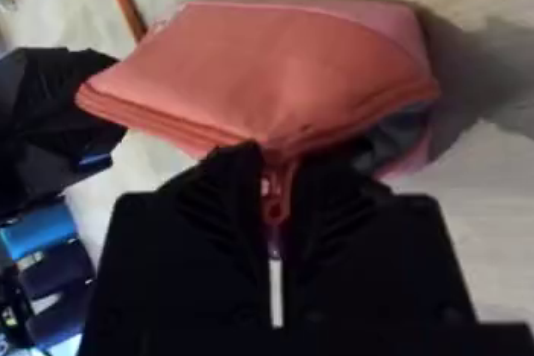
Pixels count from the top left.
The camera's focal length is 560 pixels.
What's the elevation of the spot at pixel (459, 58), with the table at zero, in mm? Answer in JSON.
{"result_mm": 0}

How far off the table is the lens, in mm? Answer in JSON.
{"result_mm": 192}

